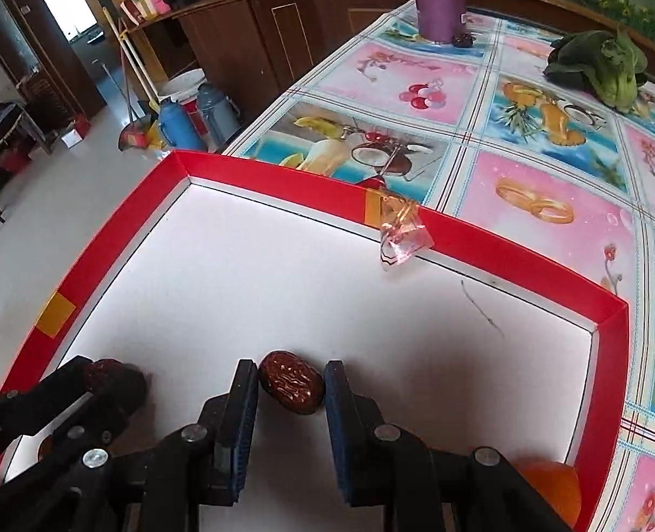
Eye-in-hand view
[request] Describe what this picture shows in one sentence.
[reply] A black robotic gripper holds a wrinkled brown date-like fruit over a white tray with a red border, beside a colourful patterned tablecloth with a green leafy vegetable on it.
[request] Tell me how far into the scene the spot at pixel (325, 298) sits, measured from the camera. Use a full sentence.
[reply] The camera sees the spot at pixel (325, 298) at a depth of 0.150 metres.
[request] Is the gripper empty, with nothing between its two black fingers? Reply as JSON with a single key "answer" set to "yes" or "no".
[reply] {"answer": "no"}
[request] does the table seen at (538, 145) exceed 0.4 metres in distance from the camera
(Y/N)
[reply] N
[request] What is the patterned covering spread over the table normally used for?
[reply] protecting and decorating a table
